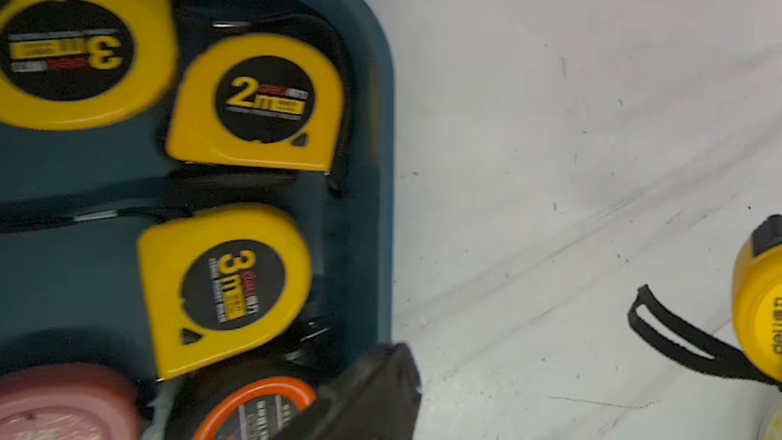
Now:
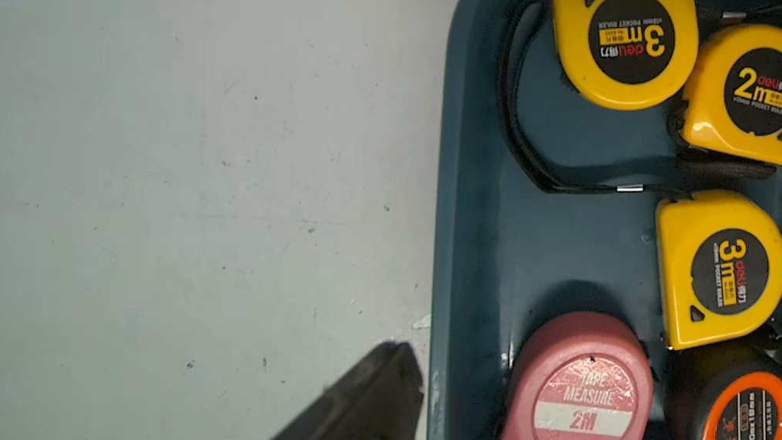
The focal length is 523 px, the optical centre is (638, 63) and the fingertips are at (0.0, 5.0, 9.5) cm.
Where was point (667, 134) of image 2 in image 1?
[156, 152]
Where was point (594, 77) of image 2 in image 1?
[6, 96]
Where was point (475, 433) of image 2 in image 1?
out of view
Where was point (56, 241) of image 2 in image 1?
out of view
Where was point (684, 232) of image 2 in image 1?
[169, 253]
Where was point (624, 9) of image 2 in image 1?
[55, 19]
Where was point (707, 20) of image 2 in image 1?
[192, 29]
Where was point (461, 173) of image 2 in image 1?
out of view
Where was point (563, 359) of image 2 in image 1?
out of view
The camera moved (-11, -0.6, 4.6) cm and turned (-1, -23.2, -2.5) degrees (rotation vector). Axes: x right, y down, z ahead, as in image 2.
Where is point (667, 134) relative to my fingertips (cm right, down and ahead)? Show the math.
Same point in image 1: (156, 152)
Lens distortion: small
With the camera's turn undone = (156, 152) rotated by (1, 23.2, 2.5) degrees = (451, 112)
Shift in x = 451 − 667 = -216 px
Pixels from centre = 451 − 638 = -187 px
Depth = (focal length × move right − pixels from centre × move ahead) / shift = (523 × (-11) − (-187) × 4.6) / (-216) = (-5753 − (-860.2)) / (-216) = -4892.8 / (-216) = 22.7 cm
Right of the camera ≈ 1.2 cm
Down from the camera ≈ 2.9 cm
Offset = (right, down, depth) − fingertips = (1.2, 2.9, 22.7) − (0.0, 5.0, 9.5) = (1.2, -2.1, 13.2) cm
Would closing now pinch that exact spot? no
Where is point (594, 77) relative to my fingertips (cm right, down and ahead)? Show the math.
Same point in image 1: (6, 96)
Lens distortion: small
With the camera's turn undone = (6, 96) rotated by (1, 23.2, 2.5) degrees = (369, 63)
Shift in x = 369 − 594 = -225 px
Pixels from centre = 369 − 638 = -269 px
Depth = (focal length × move right − pixels from centre × move ahead) / shift = (523 × (-11) − (-269) × 4.6) / (-225) = (-5753 − (-1237.4)) / (-225) = -4515.6 / (-225) = 20.1 cm
Right of the camera = (x − centre x) × depth / focal length = (594 − 638) × 20.1 / 523 = -1.7 cm
Down from the camera = (y − centre y) × depth / focal length = (77 − 63) × 20.1 / 523 = 0.5 cm
Offset = (right, down, depth) − fingertips = (-1.7, 0.5, 20.1) − (0.0, 5.0, 9.5) = (-1.7, -4.5, 10.6) cm
Would closing now pinch that exact spot? no
